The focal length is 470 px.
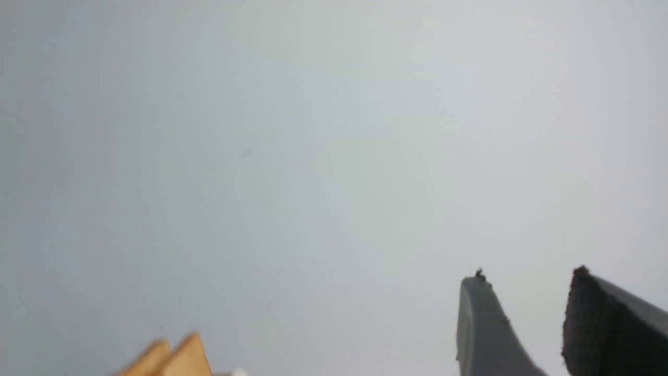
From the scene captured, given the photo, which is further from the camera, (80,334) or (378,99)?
(80,334)

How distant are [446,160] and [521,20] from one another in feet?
0.74

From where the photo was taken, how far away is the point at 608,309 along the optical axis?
93mm

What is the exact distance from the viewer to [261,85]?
0.71m

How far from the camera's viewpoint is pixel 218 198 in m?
0.75

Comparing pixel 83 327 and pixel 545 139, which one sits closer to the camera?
pixel 545 139

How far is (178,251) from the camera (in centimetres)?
77.2

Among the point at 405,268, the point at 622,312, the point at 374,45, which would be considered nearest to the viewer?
the point at 622,312

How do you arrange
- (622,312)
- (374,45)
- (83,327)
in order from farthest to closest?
(83,327), (374,45), (622,312)

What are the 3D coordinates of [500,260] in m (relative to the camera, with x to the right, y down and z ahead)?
(0.241, 0.098, 0.732)

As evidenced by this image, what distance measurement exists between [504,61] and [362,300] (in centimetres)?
42.2

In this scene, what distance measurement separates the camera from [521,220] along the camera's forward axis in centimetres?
72.4

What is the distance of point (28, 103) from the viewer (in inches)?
29.15

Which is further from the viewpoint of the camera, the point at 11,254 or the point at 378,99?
the point at 11,254

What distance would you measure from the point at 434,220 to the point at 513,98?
0.21 metres

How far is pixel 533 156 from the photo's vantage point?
71.1cm

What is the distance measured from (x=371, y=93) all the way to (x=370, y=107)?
0.02m

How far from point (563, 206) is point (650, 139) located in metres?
0.16

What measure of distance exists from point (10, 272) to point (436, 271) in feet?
2.31

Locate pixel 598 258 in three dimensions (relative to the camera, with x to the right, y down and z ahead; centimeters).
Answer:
(38.8, 9.5, 72.5)

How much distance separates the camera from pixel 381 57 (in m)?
0.70

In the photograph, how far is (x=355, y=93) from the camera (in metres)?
0.71

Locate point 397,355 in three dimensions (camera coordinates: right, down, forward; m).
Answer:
(0.086, 0.256, 0.765)
